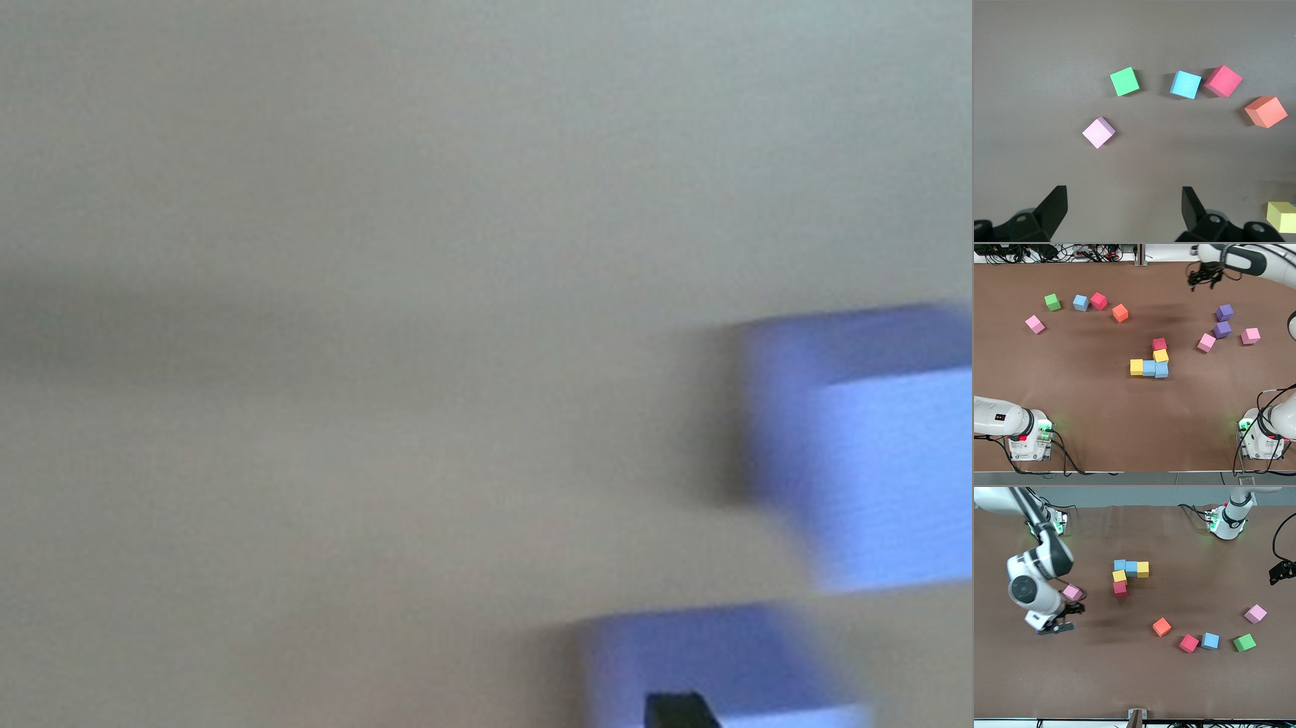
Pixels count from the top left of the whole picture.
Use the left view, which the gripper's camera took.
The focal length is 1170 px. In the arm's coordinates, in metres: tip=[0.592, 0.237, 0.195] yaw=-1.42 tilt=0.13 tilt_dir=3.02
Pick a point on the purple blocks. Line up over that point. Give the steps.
Purple blocks: pixel (916, 440)
Going straight down, the gripper lands at: (362, 330)
Gap right in the picture: about 0.149 m
Gap up in the picture: about -0.014 m
Picture right, in the arm's axes = (cos(yaw), sin(yaw)) = (cos(-1.42), sin(-1.42)) = (0.150, -0.989)
Picture up, in the arm's axes = (-sin(yaw), cos(yaw)) = (0.989, 0.150)
Move = gap right * picture right + gap up * picture up = 0.149 * (0.150, -0.989) + (-0.014) * (0.989, 0.150) = (0.009, -0.149) m
Goal = tip + move = (0.592, 0.237) + (0.009, -0.149) = (0.601, 0.088) m
Distance to move = sqrt(0.009^2 + (-0.149)^2) = 0.149 m
Lined up before moving (within 0.02 m)? 0.149 >= 0.02, so no
